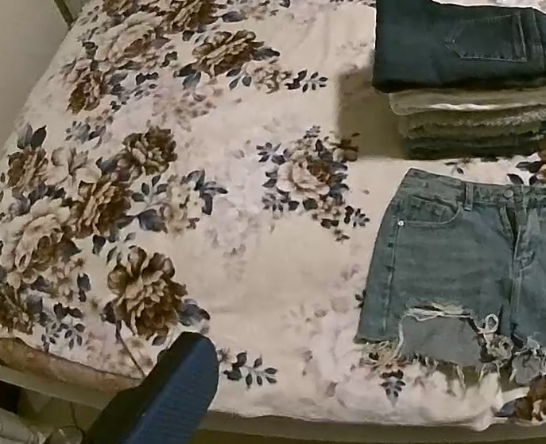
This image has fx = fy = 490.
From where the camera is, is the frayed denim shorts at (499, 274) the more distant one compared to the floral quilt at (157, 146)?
no

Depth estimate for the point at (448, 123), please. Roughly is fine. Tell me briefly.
Looks like 749 mm.

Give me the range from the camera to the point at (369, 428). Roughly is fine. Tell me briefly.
735 mm.

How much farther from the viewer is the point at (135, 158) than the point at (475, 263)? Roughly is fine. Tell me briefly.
293 mm, approximately.

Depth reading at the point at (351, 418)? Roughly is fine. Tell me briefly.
Close to 692 mm.

